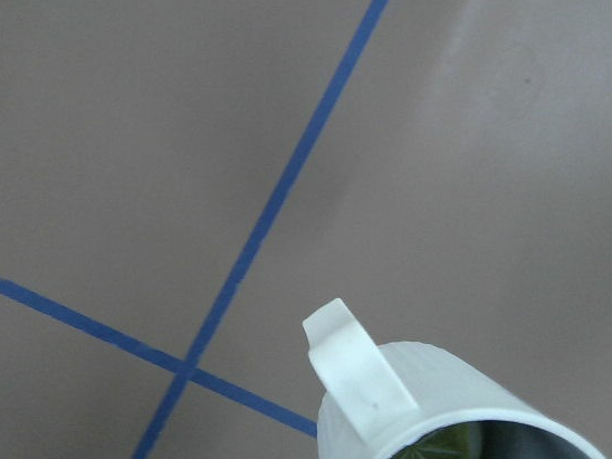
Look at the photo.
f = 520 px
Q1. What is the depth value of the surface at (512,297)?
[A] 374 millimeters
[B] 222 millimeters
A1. [A] 374 millimeters

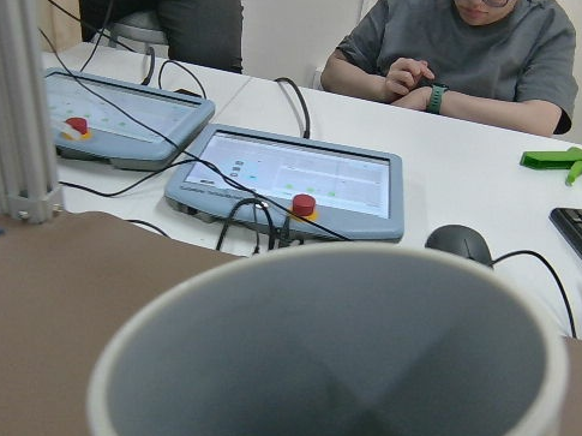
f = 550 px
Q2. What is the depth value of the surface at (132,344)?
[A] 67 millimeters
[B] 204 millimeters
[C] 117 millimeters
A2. [C] 117 millimeters

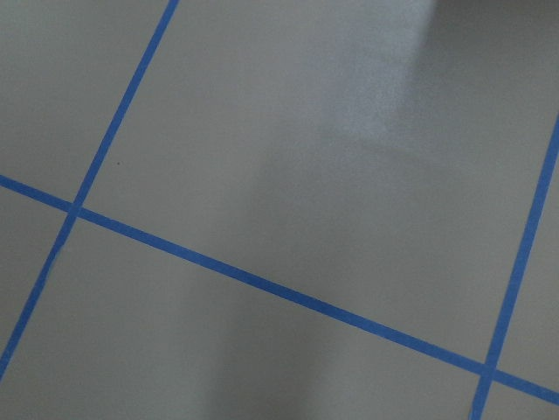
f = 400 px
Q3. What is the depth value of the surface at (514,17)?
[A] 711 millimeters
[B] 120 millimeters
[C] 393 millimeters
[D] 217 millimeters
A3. [C] 393 millimeters

